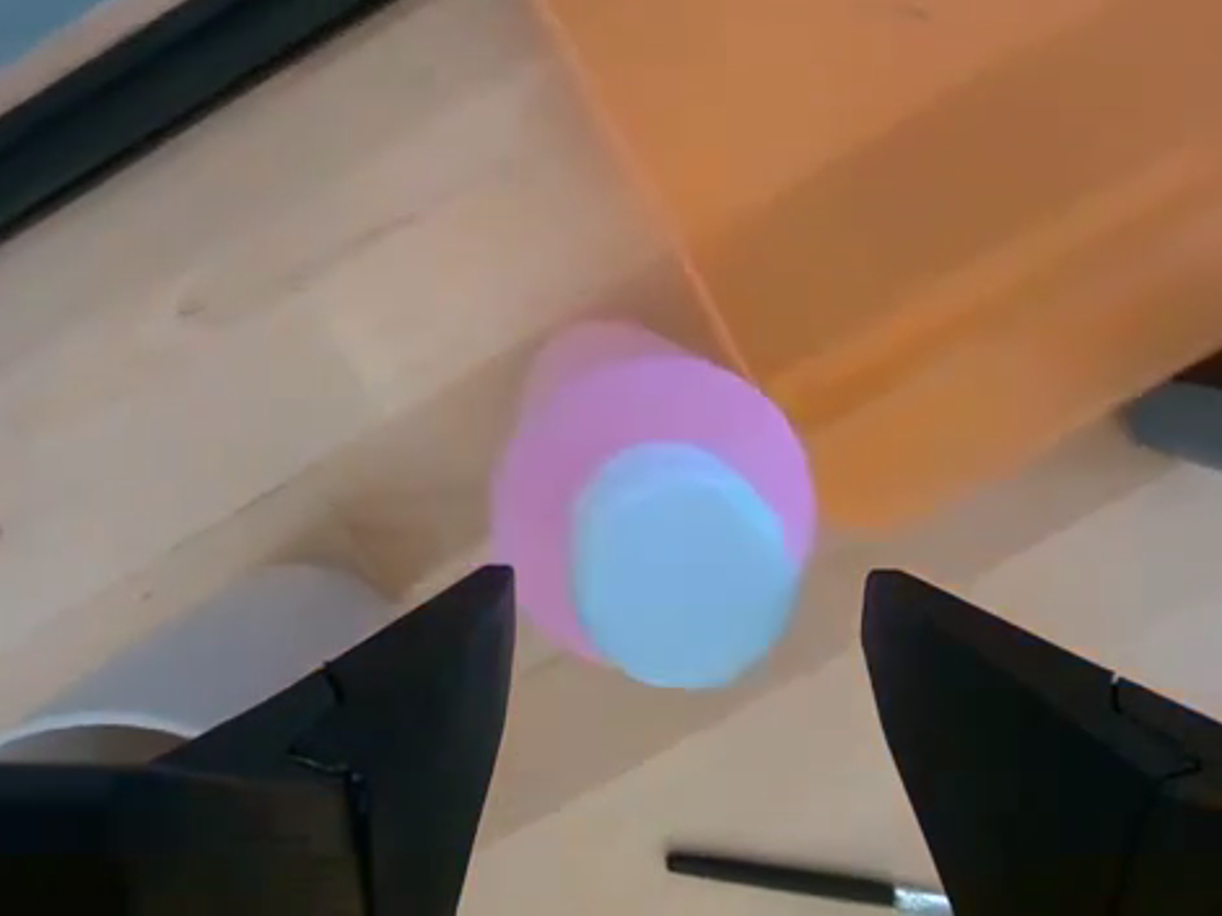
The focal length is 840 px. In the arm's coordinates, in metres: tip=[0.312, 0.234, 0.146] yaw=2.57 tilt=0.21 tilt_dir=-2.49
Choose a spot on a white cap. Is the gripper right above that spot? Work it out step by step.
White cap: at (675, 564)
Spot straight below the gripper: (687, 604)
Gap right in the picture ~ -0.003 m
Gap up in the picture ~ 0.007 m
Picture right, in the arm's axes = (cos(yaw), sin(yaw)) = (cos(2.57), sin(2.57)) = (-0.841, 0.541)
Picture up, in the arm's axes = (-sin(yaw), cos(yaw)) = (-0.541, -0.841)
Move = gap right * picture right + gap up * picture up = -0.003 * (-0.841, 0.541) + 0.007 * (-0.541, -0.841) = (-0.001, -0.008) m
New position = tip + move = (0.312, 0.234) + (-0.001, -0.008) = (0.311, 0.226) m
Distance to move = sqrt((-0.001)**2 + (-0.008)**2) = 0.008 m
Lined up (within 0.02 m)? 0.008 < 0.02, so yes
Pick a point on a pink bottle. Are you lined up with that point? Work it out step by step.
Pink bottle: at (655, 512)
Spot straight below the gripper: (687, 604)
Gap right in the picture ~ -0.005 m
Gap up in the picture ~ 0.013 m
Picture right, in the arm's axes = (cos(yaw), sin(yaw)) = (cos(2.57), sin(2.57)) = (-0.841, 0.541)
Picture up, in the arm's axes = (-sin(yaw), cos(yaw)) = (-0.541, -0.841)
Move = gap right * picture right + gap up * picture up = -0.005 * (-0.841, 0.541) + 0.013 * (-0.541, -0.841) = (-0.003, -0.014) m
New position = tip + move = (0.312, 0.234) + (-0.003, -0.014) = (0.309, 0.220) m
Distance to move = sqrt((-0.003)**2 + (-0.014)**2) = 0.014 m
Lined up (within 0.02 m)? 0.014 < 0.02, so yes
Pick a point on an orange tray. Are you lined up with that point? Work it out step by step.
Orange tray: at (992, 216)
Spot straight below the gripper: (687, 604)
Gap right in the picture ~ 0.117 m
Gap up in the picture ~ 0.068 m
Picture right, in the arm's axes = (cos(yaw), sin(yaw)) = (cos(2.57), sin(2.57)) = (-0.841, 0.541)
Picture up, in the arm's axes = (-sin(yaw), cos(yaw)) = (-0.541, -0.841)
Move = gap right * picture right + gap up * picture up = 0.117 * (-0.841, 0.541) + 0.068 * (-0.541, -0.841) = (-0.135, 0.006) m
New position = tip + move = (0.312, 0.234) + (-0.135, 0.006) = (0.177, 0.240) m
Distance to move = sqrt((-0.135)**2 + 0.006**2) = 0.135 m
Lined up (within 0.02 m)? 0.135 >= 0.02, so no
